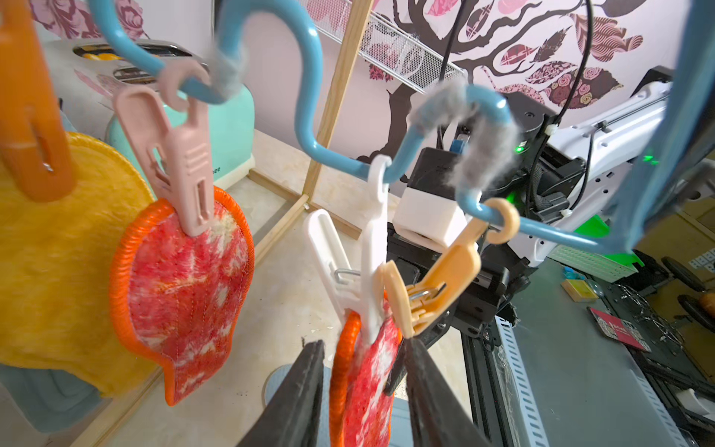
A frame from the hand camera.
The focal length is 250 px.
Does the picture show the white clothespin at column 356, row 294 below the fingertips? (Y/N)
N.
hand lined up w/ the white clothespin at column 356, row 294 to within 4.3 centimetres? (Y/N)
Y.
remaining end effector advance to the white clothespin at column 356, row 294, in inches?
About 0.4 inches, forward only.
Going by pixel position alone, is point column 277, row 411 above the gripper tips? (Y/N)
N.
